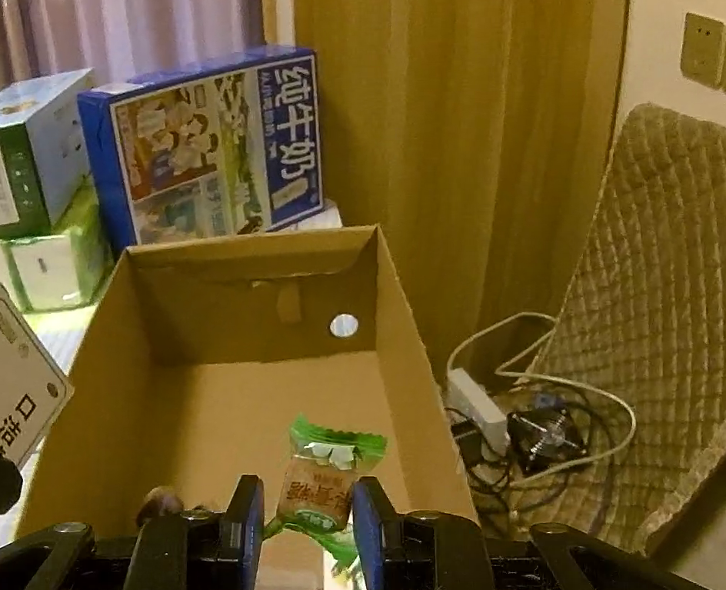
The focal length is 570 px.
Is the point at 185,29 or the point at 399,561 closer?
the point at 399,561

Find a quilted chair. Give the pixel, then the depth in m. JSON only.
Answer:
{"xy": [687, 312], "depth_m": 0.627}

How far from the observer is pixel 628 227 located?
0.750 metres

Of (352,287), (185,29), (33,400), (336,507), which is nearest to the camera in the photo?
(336,507)

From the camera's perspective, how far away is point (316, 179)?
75.3cm

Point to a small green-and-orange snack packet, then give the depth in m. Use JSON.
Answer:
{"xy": [321, 474], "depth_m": 0.145}

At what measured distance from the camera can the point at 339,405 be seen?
1.560ft

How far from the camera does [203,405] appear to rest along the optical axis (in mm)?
470

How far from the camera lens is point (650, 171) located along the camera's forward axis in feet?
2.274

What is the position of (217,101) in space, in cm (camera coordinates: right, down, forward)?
(-15.7, -21.7, 59.9)

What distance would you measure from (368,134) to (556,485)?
57.8cm

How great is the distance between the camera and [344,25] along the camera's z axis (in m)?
0.703

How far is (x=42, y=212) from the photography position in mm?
537

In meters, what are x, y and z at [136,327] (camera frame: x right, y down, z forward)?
(-0.189, 0.025, 0.456)

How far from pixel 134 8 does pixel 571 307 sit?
49.73 inches

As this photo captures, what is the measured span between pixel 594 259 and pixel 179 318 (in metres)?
0.623

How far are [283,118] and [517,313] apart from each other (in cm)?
55.8

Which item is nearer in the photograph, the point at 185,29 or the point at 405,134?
the point at 405,134

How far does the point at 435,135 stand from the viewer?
811 mm
